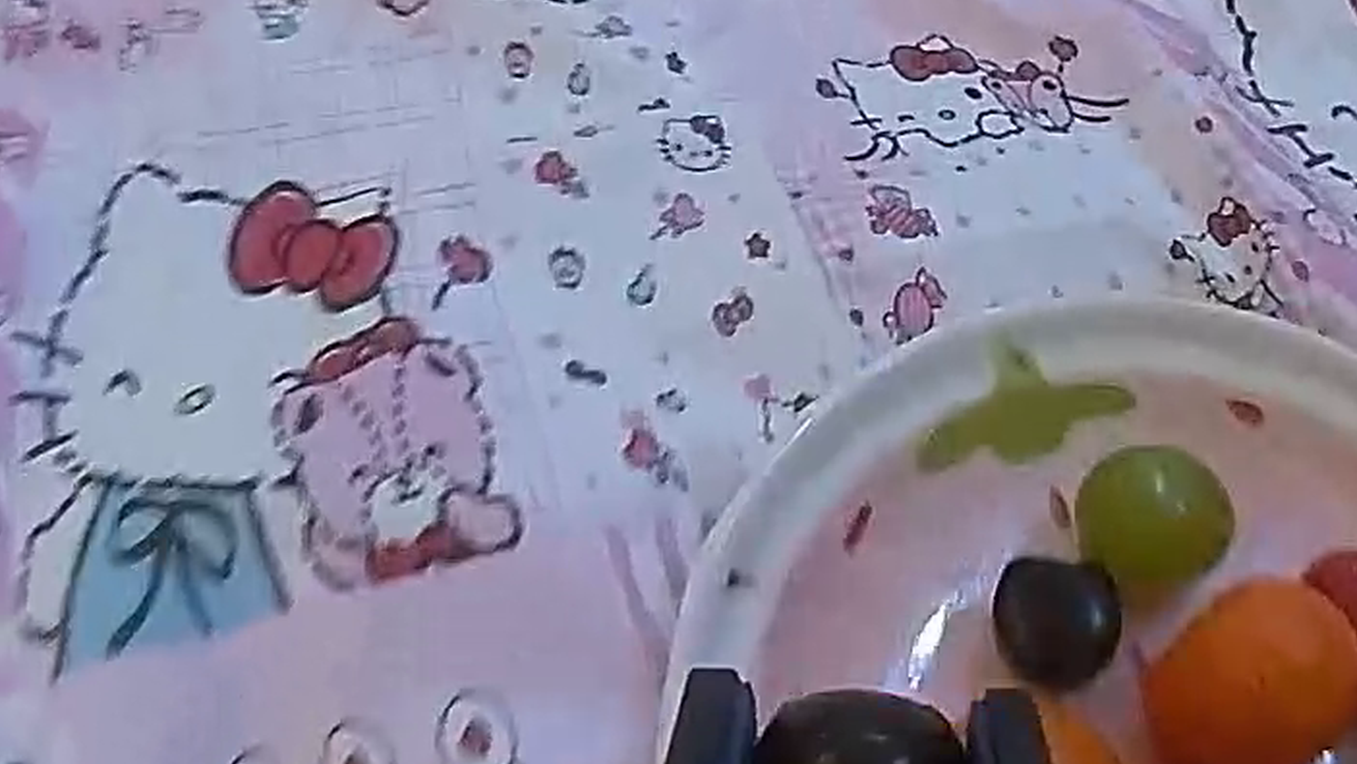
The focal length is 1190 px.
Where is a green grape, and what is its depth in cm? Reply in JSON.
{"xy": [1153, 515], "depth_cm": 22.8}
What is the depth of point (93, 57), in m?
0.269
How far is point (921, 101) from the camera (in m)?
0.304
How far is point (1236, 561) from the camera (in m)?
0.247
